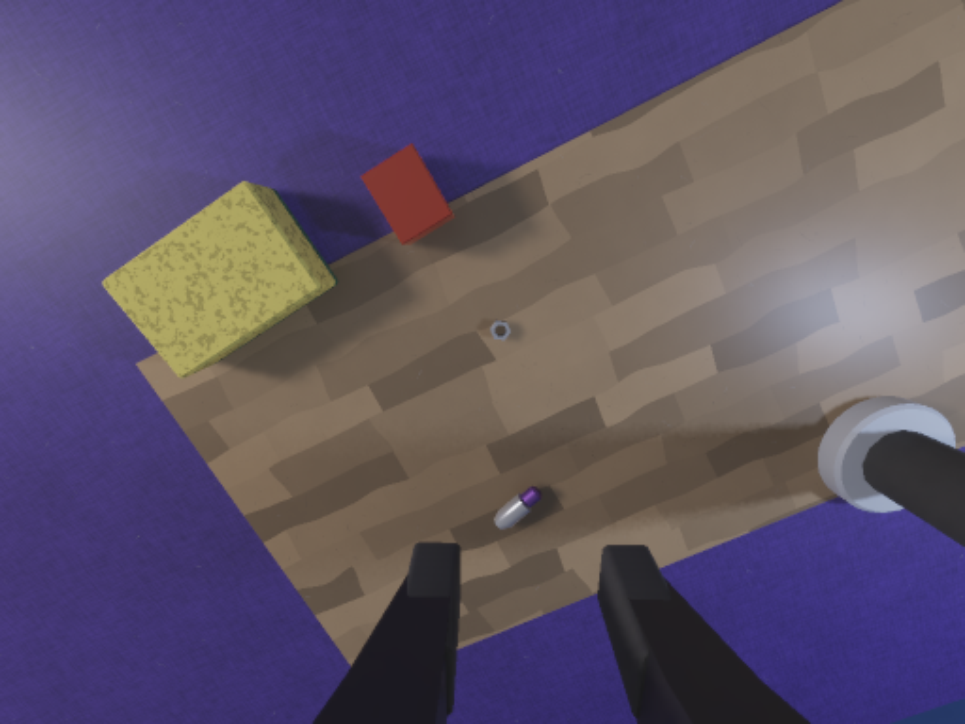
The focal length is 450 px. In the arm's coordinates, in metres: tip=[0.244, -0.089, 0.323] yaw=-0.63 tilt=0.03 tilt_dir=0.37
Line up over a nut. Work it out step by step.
Nut: at (498, 336)
Spot straight below the gripper: (491, 333)
Gap right in the picture ≈ 0.005 m
Gap up in the picture ≈ -0.001 m
Picture right, in the arm's axes = (cos(yaw), sin(yaw)) = (cos(-0.63), sin(-0.63)) = (0.808, -0.589)
Picture up, in the arm's axes = (-sin(yaw), cos(yaw)) = (0.589, 0.808)
Move = gap right × picture right + gap up × picture up = 0.005 × (0.808, -0.589) + (-0.001) × (0.589, 0.808) = (0.003, -0.004) m
Goal = tip + move = (0.244, -0.089) + (0.003, -0.004) = (0.247, -0.093) m
Length of the move = √(0.003² + (-0.004)²) = 0.005 m
Lined up to begin with (within 0.02 m)? 0.005 < 0.02, so yes
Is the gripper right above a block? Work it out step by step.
Block: at (408, 195)
Spot straight below the gripper: (491, 333)
Gap right in the picture ≈ -0.052 m
Gap up in the picture ≈ 0.090 m
Picture right, in the arm's axes = (cos(yaw), sin(yaw)) = (cos(-0.63), sin(-0.63)) = (0.808, -0.589)
Picture up, in the arm's axes = (-sin(yaw), cos(yaw)) = (0.589, 0.808)
Move = gap right × picture right + gap up × picture up = -0.052 × (0.808, -0.589) + 0.090 × (0.589, 0.808) = (0.011, 0.103) m
Goal = tip + move = (0.244, -0.089) + (0.011, 0.103) = (0.255, 0.014) m
Length of the move = √(0.011² + 0.103²) = 0.104 m
Lined up (within 0.02 m)? 0.104 ≥ 0.02, so no
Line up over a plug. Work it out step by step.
Plug: at (517, 508)
Spot straight below the gripper: (491, 333)
Gap right in the picture ≈ 0.021 m
Gap up in the picture ≈ -0.134 m
Picture right, in the arm's axes = (cos(yaw), sin(yaw)) = (cos(-0.63), sin(-0.63)) = (0.808, -0.589)
Picture up, in the arm's axes = (-sin(yaw), cos(yaw)) = (0.589, 0.808)
Move = gap right × picture right + gap up × picture up = 0.021 × (0.808, -0.589) + (-0.134) × (0.589, 0.808) = (-0.062, -0.121) m
Goal = tip + move = (0.244, -0.089) + (-0.062, -0.121) = (0.182, -0.210) m
Length of the move = √((-0.062)² + (-0.121)²) = 0.136 m
Lined up to begin with (within 0.02 m)? 0.136 ≥ 0.02, so no
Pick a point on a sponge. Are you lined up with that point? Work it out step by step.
Sponge: at (221, 278)
Spot straight below the gripper: (491, 333)
Gap right in the picture ≈ -0.166 m
Gap up in the picture ≈ 0.041 m
Picture right, in the arm's axes = (cos(yaw), sin(yaw)) = (cos(-0.63), sin(-0.63)) = (0.808, -0.589)
Picture up, in the arm's axes = (-sin(yaw), cos(yaw)) = (0.589, 0.808)
Move = gap right × picture right + gap up × picture up = -0.166 × (0.808, -0.589) + 0.041 × (0.589, 0.808) = (-0.110, 0.131) m
Goal = tip + move = (0.244, -0.089) + (-0.110, 0.131) = (0.134, 0.042) m
Length of the move = √((-0.110)² + 0.131²) = 0.171 m
Lined up (within 0.02 m)? 0.171 ≥ 0.02, so no
